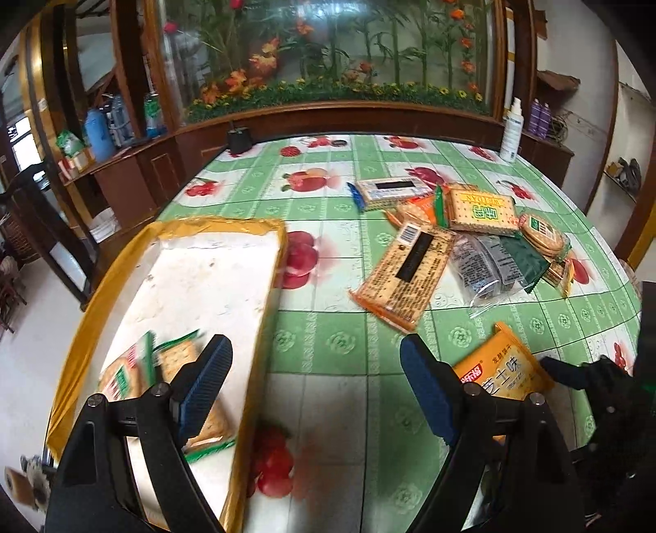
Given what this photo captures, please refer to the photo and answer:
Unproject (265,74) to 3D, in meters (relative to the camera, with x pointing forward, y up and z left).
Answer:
(0.941, 0.939, 0.238)

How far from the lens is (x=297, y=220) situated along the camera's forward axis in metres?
0.313

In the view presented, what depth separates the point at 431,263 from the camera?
206 millimetres

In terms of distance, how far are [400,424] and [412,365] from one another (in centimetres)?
8.4

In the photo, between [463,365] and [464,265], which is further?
[464,265]

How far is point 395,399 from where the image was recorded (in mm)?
157

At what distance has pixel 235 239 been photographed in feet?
0.899

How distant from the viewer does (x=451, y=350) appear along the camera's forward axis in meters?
0.177

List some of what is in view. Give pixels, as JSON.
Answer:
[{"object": "yellow-rimmed tray", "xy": [262, 312]}]

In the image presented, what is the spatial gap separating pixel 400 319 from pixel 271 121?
47.35 inches

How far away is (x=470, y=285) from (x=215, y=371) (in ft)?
0.702

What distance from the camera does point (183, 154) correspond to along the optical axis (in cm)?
117.7

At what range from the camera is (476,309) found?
7.85 inches

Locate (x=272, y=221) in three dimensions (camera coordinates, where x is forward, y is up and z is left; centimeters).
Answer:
(25.3, 4.8, 4.3)

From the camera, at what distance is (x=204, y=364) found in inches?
3.37

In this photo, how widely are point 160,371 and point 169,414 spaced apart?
129mm

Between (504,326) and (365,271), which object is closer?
(504,326)

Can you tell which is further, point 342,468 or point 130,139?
point 130,139
